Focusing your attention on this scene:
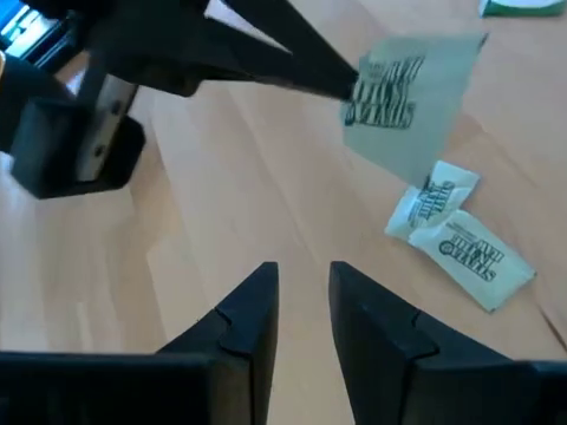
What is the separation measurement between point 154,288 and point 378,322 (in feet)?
0.953

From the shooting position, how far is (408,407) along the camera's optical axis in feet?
0.208

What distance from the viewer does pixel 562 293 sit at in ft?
0.702

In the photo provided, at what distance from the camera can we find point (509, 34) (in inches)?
10.93

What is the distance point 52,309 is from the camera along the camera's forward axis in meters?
0.371

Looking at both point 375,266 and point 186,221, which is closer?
point 375,266

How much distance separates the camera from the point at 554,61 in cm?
25.9

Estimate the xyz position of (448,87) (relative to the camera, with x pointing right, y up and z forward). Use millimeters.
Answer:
(39, 30, 94)

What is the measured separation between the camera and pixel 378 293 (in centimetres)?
8.6

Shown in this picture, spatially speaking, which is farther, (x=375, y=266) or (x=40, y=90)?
(x=40, y=90)

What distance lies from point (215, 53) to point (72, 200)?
36.7 centimetres

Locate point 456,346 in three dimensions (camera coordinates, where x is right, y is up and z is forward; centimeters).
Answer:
(2.8, -2.2, 6.3)

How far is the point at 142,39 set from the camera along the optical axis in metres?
0.124

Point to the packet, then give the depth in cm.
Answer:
[410,100], 10.4 cm

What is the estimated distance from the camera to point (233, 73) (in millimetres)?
133

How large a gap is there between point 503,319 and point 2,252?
516mm

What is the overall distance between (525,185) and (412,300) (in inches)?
3.81

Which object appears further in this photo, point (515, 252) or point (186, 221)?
point (186, 221)
